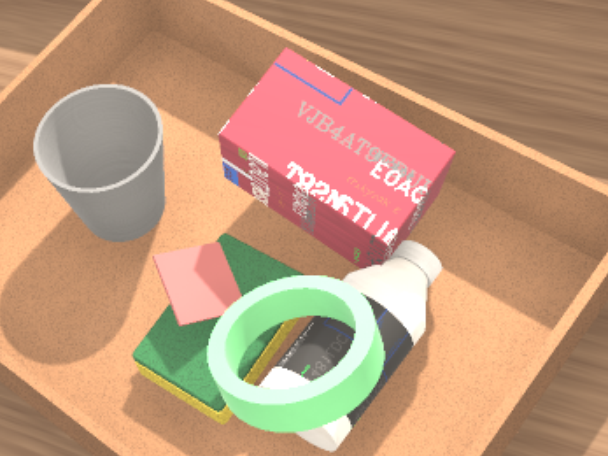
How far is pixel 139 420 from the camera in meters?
0.689

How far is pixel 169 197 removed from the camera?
30.48 inches

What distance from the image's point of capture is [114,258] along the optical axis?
2.463 feet

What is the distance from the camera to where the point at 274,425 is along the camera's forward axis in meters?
0.597

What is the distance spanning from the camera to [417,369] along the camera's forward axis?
2.289 ft

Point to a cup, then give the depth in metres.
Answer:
(102,155), 0.767 metres

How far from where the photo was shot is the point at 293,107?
666 millimetres

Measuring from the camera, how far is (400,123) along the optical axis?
664 millimetres

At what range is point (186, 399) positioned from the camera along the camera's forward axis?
0.684 metres
